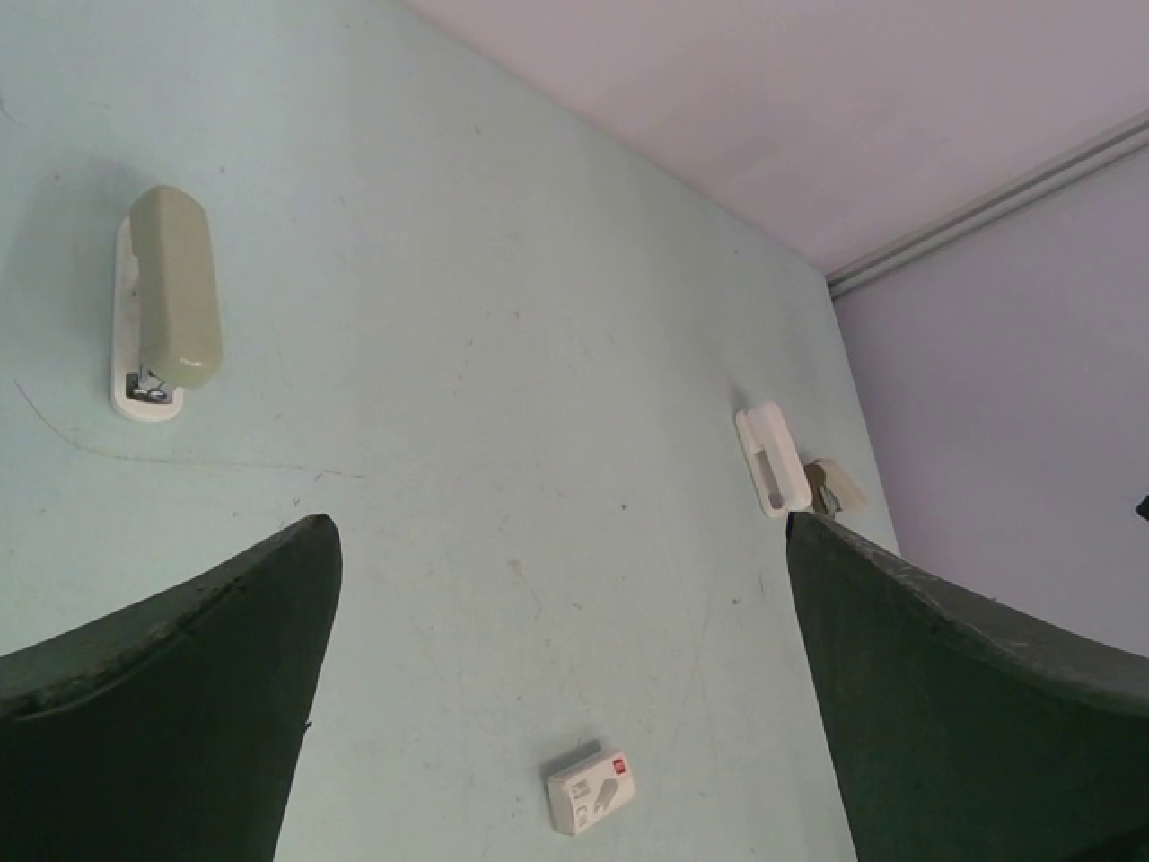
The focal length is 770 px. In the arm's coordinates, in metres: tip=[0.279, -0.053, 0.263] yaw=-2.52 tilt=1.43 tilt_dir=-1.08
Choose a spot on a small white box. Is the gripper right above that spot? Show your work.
Small white box: at (589, 789)
Going straight down, the gripper lands at: (141, 698)
Offset right in the image ≈ 0.243 m
Offset up in the image ≈ -0.023 m
Image right, in the arm's axes = (cos(yaw), sin(yaw)) = (cos(-2.52), sin(-2.52)) = (-0.813, -0.582)
Image up, in the arm's axes = (-sin(yaw), cos(yaw)) = (0.582, -0.813)
Move = offset right * image right + offset up * image up = 0.243 * (-0.813, -0.582) + (-0.023) * (0.582, -0.813) = (-0.211, -0.123) m
Target = tip + move = (0.279, -0.053) + (-0.211, -0.123) = (0.068, -0.176) m
Distance to move = sqrt((-0.211)^2 + (-0.123)^2) = 0.244 m
Lined up (within 0.02 m)? 0.244 >= 0.02, so no
